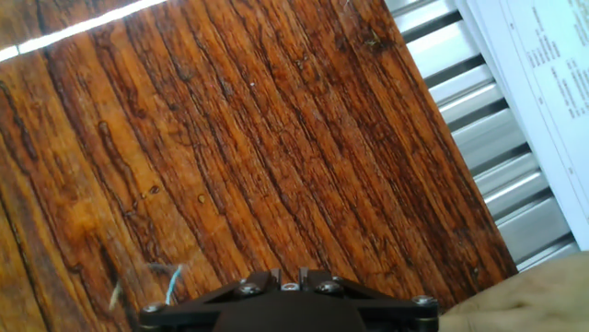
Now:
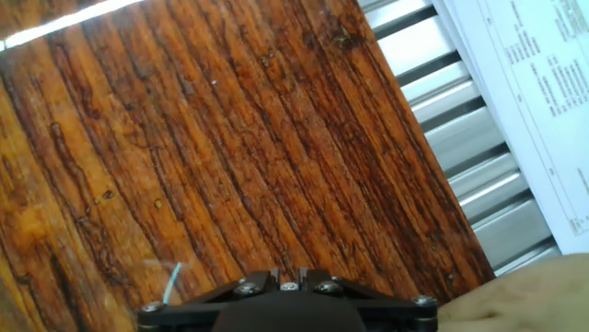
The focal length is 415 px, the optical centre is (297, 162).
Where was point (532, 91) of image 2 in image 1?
[552, 94]
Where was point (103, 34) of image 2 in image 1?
[147, 38]
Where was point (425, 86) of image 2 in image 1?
[452, 88]
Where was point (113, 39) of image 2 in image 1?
[156, 42]
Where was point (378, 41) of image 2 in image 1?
[407, 45]
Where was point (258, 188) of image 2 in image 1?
[294, 185]
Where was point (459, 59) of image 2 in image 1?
[483, 62]
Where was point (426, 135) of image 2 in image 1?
[453, 135]
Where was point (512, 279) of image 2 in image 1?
[537, 271]
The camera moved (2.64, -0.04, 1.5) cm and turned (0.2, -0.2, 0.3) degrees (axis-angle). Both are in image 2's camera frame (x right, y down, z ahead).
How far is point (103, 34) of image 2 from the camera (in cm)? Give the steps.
Same point in image 1: (147, 38)
Lens distortion: small
Without the rotation = (147, 38) rotated by (-0.2, 0.2, -0.3) degrees = (148, 41)
Disparity in x = 148 − 103 = 45 px
Pixels from centre = 148 − 297 = -149 px
Depth = (focal length × move right − pixels from centre × move ahead) ÷ disparity = (415 × 2.64 − (-149) × 1.5) ÷ 45 = (1095.6 − (-223.5)) ÷ 45 = 1319.1 ÷ 45 = 29.3 cm
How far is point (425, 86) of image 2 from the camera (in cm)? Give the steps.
Same point in image 1: (452, 88)
Lens distortion: small
Without the rotation = (452, 88) rotated by (-0.2, 0.2, -0.3) degrees = (453, 89)
Disparity in x = 453 − 425 = 28 px
Pixels from centre = 453 − 297 = 156 px
Depth = (focal length × move right − pixels from centre × move ahead) ÷ disparity = (415 × 2.64 − 156 × 1.5) ÷ 28 = (1095.6 − 234) ÷ 28 = 861.6 ÷ 28 = 30.8 cm
